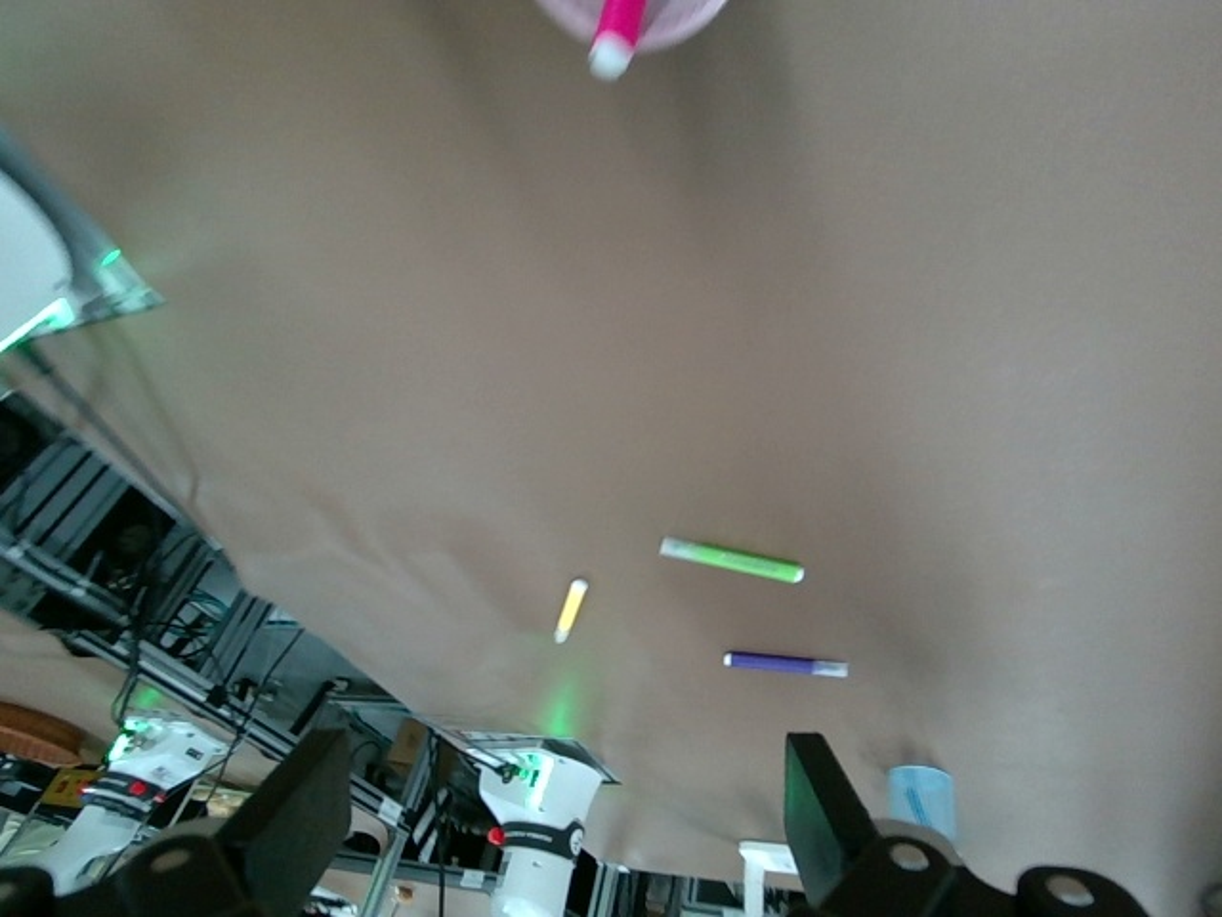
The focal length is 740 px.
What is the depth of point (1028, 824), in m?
1.034
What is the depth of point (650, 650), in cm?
87.2
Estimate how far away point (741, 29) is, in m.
0.357
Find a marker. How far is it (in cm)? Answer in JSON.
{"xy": [676, 549], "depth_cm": 68.9}
